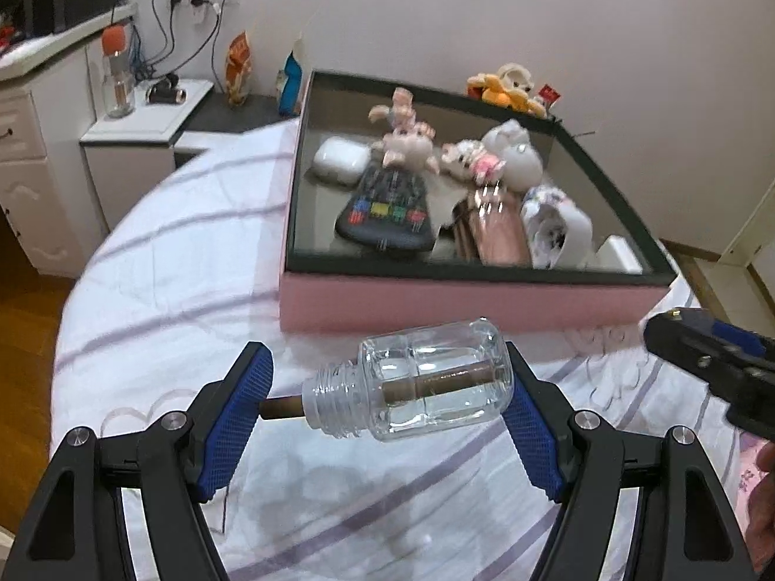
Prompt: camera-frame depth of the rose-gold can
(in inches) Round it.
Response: 8 in

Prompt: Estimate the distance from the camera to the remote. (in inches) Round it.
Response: 7 in

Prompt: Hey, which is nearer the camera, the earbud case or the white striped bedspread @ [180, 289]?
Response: the white striped bedspread

